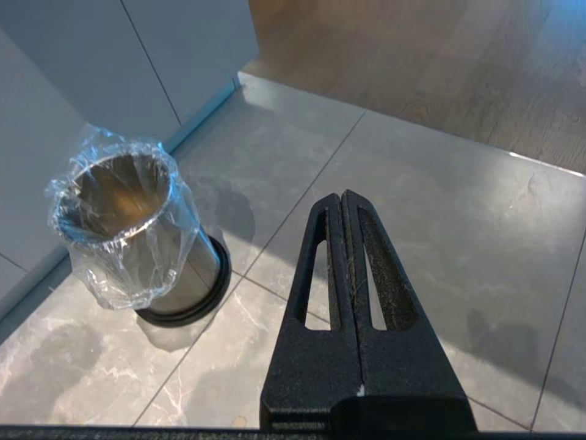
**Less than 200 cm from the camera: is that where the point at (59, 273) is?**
Yes

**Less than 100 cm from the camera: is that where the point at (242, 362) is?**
Yes

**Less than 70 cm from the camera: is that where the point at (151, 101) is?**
No

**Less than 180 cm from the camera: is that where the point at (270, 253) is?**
Yes

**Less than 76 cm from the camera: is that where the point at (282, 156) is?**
No

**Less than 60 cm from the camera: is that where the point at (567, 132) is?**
No

